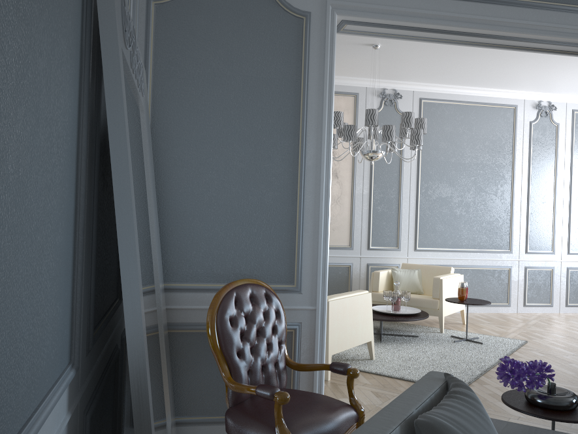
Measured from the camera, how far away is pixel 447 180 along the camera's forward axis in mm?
7018

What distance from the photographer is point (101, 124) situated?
5.65 ft

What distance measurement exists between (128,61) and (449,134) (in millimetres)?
5820

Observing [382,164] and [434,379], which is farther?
[382,164]

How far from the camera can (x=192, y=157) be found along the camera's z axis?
287cm

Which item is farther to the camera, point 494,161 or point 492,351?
point 494,161

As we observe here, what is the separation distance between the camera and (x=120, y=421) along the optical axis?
2.57 m

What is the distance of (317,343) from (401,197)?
420 centimetres

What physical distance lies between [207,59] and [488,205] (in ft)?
16.9

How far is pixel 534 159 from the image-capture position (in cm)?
723

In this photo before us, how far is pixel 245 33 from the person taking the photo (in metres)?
2.91

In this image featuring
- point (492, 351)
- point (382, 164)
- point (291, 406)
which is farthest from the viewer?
point (382, 164)

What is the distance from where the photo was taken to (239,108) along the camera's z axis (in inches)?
115

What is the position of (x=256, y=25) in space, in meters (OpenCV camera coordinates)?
(-0.16, -0.97, 2.92)

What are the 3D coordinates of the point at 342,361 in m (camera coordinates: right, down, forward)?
(0.41, 1.12, 4.50)

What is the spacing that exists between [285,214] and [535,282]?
5366 mm

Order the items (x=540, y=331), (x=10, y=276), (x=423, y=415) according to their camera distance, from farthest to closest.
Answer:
1. (x=540, y=331)
2. (x=423, y=415)
3. (x=10, y=276)

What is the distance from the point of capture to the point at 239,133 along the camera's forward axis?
2.91m

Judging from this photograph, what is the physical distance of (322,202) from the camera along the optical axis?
298cm

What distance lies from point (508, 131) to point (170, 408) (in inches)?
233

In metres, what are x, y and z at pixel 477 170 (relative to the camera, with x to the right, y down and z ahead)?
(2.32, -0.57, 7.09)

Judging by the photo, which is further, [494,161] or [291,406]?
[494,161]

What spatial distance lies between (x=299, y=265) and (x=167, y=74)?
116cm
